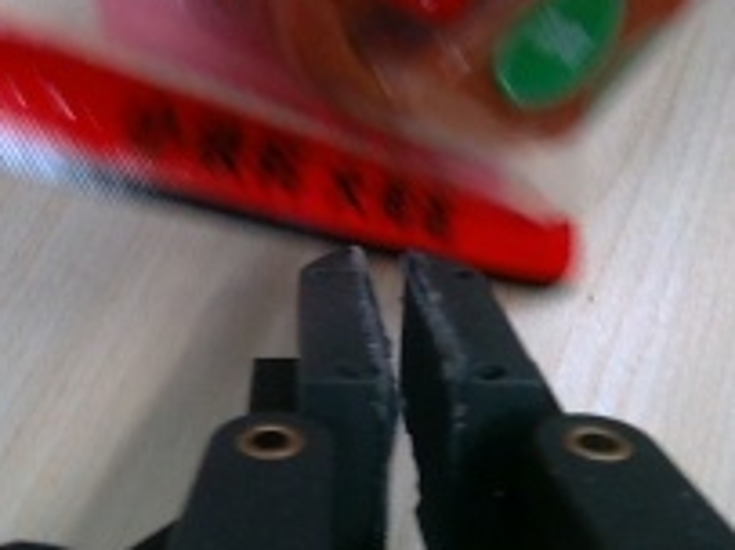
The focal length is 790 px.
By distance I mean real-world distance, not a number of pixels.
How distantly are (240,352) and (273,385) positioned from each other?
0.121 feet

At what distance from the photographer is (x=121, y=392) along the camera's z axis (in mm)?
117

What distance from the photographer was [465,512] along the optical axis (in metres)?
0.077

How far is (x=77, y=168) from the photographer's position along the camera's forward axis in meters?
0.084

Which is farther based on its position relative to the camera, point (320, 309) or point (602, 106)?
point (602, 106)

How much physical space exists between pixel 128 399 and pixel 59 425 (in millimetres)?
10

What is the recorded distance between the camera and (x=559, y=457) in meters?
0.069

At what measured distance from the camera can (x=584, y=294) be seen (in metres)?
0.139

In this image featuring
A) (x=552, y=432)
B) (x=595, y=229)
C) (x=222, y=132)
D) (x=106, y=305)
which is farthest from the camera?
(x=595, y=229)

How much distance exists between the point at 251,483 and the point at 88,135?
0.043 metres

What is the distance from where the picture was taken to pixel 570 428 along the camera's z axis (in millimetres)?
72

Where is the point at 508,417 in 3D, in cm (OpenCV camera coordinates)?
(1.3, 1.4, 7.6)

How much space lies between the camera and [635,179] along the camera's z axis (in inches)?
5.87

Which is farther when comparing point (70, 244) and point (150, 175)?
point (70, 244)

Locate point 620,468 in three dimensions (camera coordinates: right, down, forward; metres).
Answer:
(0.021, 0.016, 0.067)

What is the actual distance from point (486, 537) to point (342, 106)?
6.0cm

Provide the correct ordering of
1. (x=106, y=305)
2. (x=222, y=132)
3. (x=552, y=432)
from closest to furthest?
(x=552, y=432) < (x=222, y=132) < (x=106, y=305)

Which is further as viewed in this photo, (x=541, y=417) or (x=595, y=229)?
(x=595, y=229)

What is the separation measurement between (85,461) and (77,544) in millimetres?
12

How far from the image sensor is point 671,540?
0.193 ft

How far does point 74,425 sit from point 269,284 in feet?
0.122

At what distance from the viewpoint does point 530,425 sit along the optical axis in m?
0.075

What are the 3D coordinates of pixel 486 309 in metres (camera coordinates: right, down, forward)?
(0.013, 0.004, 0.090)
